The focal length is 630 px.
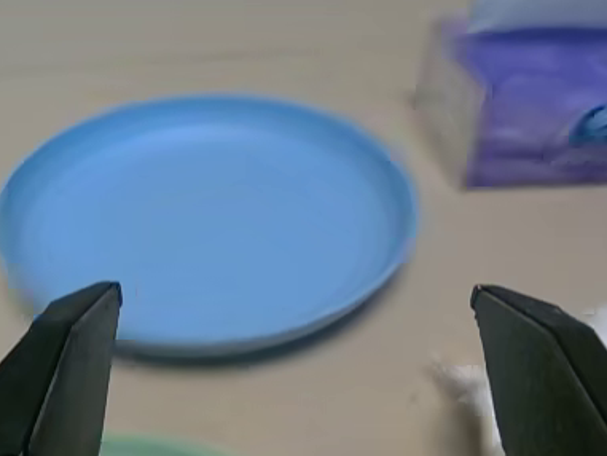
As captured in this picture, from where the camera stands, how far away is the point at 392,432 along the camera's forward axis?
217 mm

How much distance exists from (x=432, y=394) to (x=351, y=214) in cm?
10.3

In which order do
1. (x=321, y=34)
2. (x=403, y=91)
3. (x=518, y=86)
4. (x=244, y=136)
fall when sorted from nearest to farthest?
(x=518, y=86), (x=244, y=136), (x=403, y=91), (x=321, y=34)

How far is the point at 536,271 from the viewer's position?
11.41 inches

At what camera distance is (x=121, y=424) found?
211 mm

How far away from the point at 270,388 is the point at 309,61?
0.303m

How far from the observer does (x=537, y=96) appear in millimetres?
312

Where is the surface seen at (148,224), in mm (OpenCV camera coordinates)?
(-74, -2, 295)

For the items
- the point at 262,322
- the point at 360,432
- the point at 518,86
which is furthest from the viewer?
the point at 518,86

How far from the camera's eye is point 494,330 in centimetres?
11.5

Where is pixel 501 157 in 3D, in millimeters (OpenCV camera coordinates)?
(98, -36, 328)

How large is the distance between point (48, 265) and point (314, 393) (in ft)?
0.411

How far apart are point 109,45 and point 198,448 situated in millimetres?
379

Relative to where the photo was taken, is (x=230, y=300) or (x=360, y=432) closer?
(x=360, y=432)

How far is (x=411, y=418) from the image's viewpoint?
223mm

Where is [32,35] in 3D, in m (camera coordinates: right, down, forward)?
(-0.224, -0.159, 0.500)

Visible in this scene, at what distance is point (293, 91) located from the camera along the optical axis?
42.8 cm

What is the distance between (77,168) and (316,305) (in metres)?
0.153

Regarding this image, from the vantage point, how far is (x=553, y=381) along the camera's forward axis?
9.4cm

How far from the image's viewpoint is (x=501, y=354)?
0.112 metres

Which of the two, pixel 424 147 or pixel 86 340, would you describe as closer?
pixel 86 340

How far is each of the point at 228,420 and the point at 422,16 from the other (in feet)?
1.428

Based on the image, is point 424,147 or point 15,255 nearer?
point 15,255
